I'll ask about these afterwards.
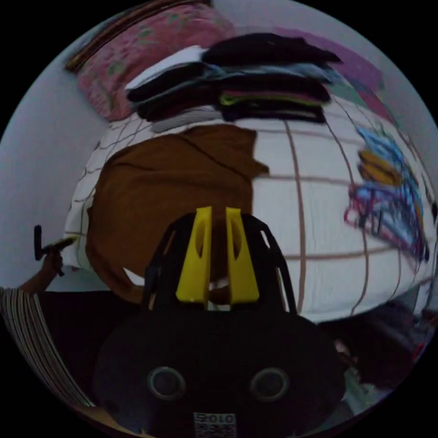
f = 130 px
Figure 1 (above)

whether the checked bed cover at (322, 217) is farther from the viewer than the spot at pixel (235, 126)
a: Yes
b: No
b: No
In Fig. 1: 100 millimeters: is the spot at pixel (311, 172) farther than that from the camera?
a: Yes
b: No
a: Yes
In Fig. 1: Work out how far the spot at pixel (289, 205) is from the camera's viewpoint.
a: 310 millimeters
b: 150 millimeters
a: 310 millimeters
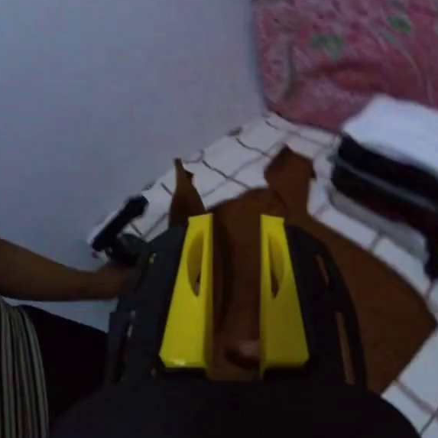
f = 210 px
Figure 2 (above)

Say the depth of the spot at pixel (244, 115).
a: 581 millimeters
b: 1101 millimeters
b: 1101 millimeters
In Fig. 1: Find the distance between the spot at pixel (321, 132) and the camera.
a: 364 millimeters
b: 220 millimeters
a: 364 millimeters
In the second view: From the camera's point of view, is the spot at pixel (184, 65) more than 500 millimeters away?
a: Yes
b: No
a: Yes
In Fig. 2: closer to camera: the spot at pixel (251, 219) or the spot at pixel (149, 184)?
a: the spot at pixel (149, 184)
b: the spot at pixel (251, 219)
b: the spot at pixel (251, 219)
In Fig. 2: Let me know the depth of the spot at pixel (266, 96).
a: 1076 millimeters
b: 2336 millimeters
a: 1076 millimeters
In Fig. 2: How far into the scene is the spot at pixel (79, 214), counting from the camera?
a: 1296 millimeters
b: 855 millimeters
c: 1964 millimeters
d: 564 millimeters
b: 855 millimeters
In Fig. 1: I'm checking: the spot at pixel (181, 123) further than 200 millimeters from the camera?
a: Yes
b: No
a: Yes
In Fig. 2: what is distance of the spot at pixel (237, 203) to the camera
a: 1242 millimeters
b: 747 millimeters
b: 747 millimeters
